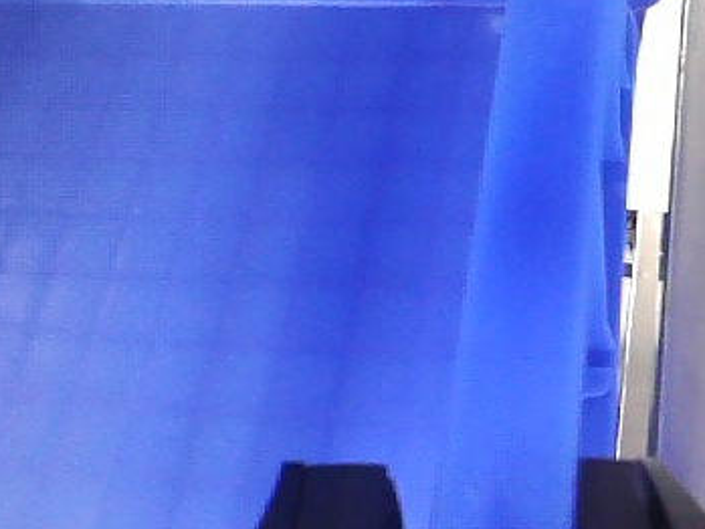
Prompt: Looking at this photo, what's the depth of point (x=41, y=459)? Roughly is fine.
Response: about 30 centimetres

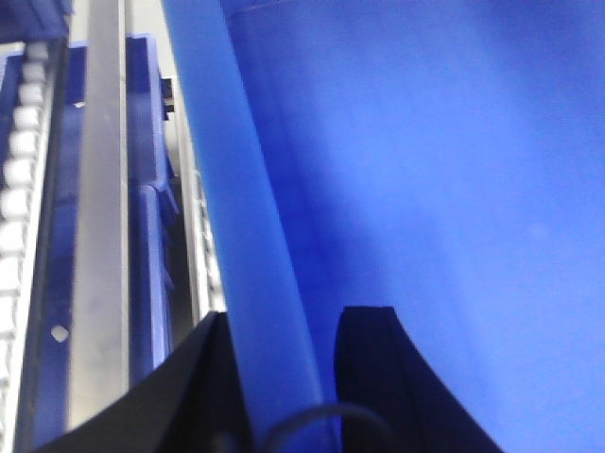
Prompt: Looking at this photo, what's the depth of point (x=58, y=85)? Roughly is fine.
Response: about 50 centimetres

